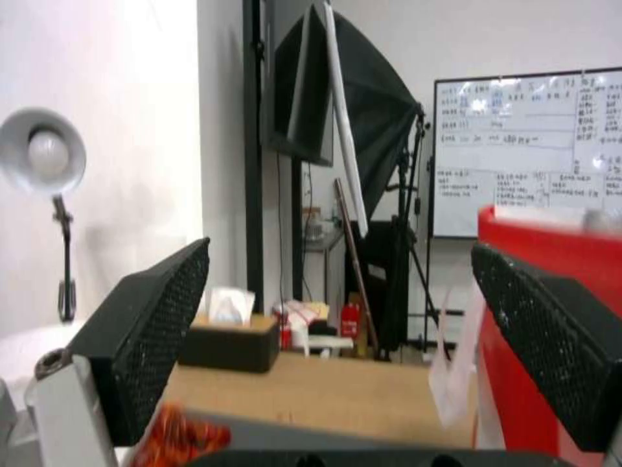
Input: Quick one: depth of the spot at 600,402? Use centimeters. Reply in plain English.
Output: The range from the camera to the spot at 600,402 is 6.9cm.
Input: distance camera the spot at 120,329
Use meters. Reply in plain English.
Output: In this image, the depth of the spot at 120,329 is roughly 0.075m.
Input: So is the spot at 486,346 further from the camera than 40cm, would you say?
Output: No
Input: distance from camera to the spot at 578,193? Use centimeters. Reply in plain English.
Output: From where the picture was taken, the spot at 578,193 is about 210.0cm away.
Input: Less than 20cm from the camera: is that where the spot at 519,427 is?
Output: No
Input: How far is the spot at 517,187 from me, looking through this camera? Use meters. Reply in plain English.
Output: The estimated depth of the spot at 517,187 from the camera is 2.173m.
